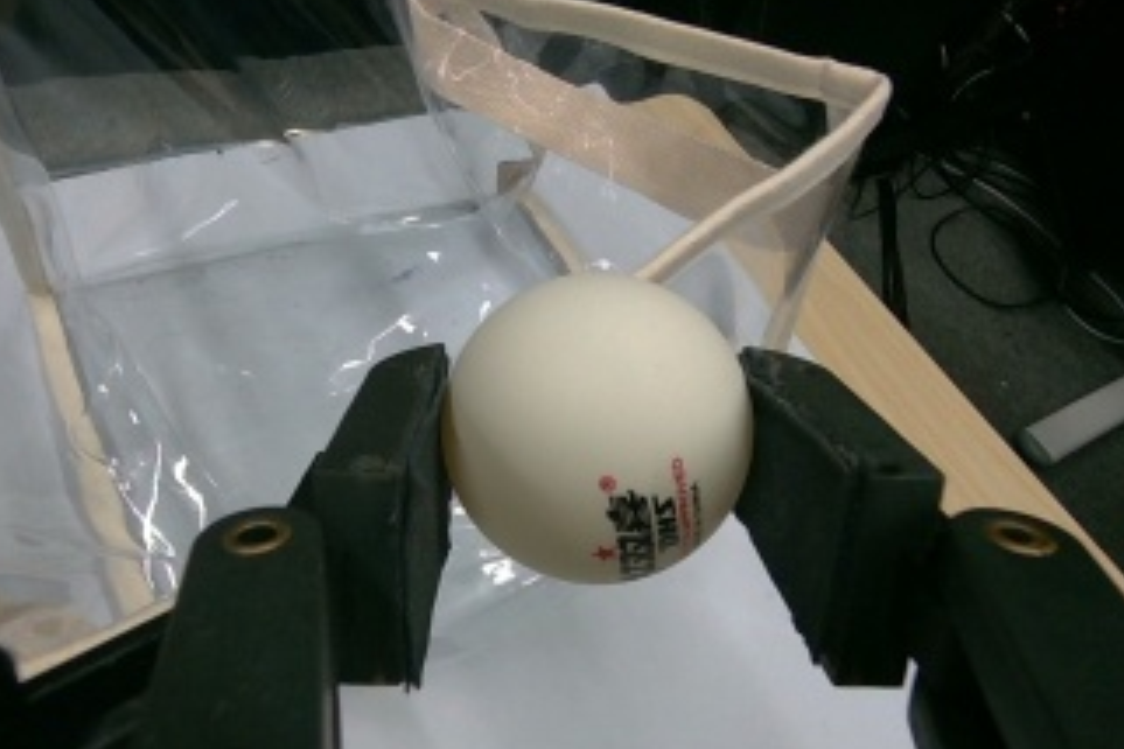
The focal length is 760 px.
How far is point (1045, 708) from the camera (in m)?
0.05
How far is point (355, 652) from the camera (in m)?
0.07
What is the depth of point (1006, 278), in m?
1.50
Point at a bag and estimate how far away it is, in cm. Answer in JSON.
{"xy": [204, 173], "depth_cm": 39.0}
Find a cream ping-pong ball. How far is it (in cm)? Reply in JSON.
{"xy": [597, 432], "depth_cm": 8.0}
